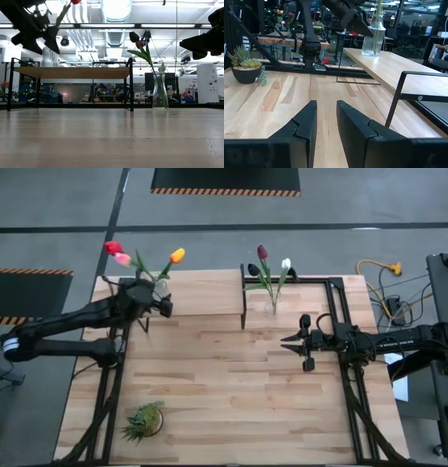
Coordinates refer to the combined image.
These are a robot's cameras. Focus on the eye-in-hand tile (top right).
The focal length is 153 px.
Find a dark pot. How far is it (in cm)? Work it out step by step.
Pixel: (246, 76)
Endpoints: (234, 75), (259, 75)
Size in the image = 259 - 234 = 25 px
Physical size ~ 8.3 cm
Depth = focal length * physical size / size in the image = 153 * 8.3 / 25 = 50.8 cm
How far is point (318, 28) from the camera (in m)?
2.214
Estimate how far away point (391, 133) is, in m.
0.061
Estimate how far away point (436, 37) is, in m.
3.353
